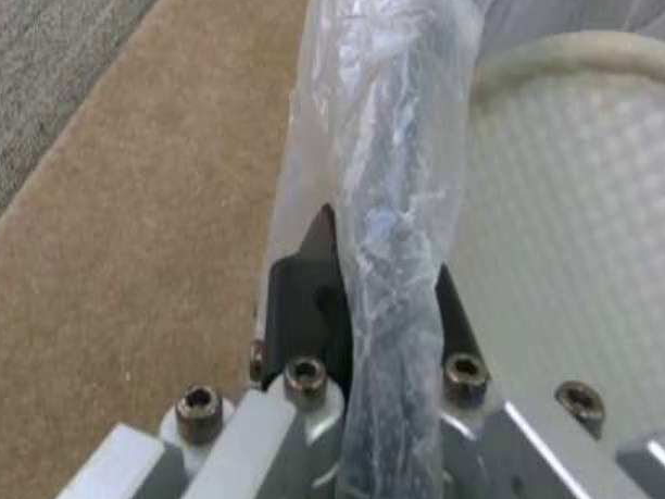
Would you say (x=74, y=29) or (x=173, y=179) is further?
(x=74, y=29)

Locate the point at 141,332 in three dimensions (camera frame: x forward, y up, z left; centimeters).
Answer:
(41.1, -4.9, 15.0)

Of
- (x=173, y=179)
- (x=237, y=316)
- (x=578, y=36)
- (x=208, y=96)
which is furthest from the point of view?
(x=208, y=96)

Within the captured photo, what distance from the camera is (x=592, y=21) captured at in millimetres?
172

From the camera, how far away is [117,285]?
425 mm

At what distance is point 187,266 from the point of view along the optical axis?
44.8cm

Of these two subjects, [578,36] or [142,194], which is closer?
[578,36]

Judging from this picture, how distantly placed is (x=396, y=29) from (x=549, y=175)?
92mm

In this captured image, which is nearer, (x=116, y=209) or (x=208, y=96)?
(x=116, y=209)

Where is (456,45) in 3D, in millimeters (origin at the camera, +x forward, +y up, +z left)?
(122, 35, -28)

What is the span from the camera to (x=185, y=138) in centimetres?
51.4

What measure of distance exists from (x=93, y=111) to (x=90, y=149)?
0.127 feet

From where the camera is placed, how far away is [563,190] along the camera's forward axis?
0.187m

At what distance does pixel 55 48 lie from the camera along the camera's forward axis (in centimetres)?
53.3

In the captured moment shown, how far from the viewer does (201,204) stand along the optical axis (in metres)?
0.483

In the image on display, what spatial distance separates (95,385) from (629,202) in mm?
351

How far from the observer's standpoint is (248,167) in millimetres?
515

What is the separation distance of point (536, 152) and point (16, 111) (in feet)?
1.571

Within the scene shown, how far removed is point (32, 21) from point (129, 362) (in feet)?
1.081

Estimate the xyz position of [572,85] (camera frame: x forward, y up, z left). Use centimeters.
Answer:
(18.1, 4.1, -7.9)

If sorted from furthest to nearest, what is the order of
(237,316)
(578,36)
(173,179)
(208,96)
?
(208,96) > (173,179) > (237,316) > (578,36)

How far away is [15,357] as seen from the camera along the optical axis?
0.378m

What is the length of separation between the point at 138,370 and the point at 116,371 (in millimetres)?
16
